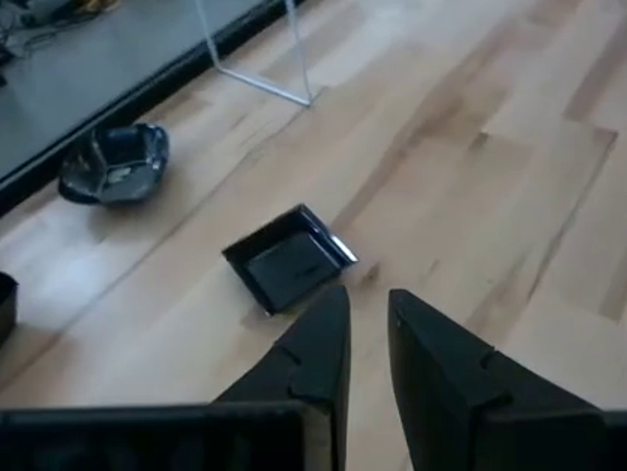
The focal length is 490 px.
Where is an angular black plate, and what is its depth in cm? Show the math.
Position in the image: (290, 255)
Edges: (246, 285), (329, 231)
Apparent size = sqrt((329 - 246)^2 + (285 - 231)^2) = 99 px
Real size ≈ 6.1 cm
Distance from the camera = focal length * real size / apparent size = 490 * 6.1 / 99 = 30.2 cm
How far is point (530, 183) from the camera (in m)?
0.336
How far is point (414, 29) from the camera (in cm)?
49.2
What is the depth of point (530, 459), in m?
0.047
